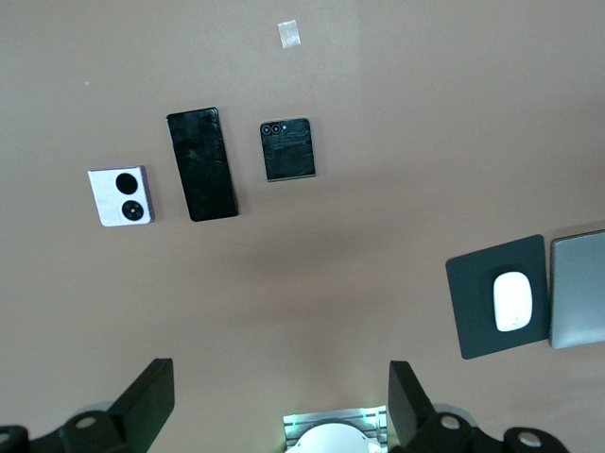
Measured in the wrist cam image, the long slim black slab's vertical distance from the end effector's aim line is 12.5 centimetres up.
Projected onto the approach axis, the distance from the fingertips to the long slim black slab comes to 37.3 centimetres.
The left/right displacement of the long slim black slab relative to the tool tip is 14.1 centimetres left.
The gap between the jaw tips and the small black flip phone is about 40.2 centimetres.
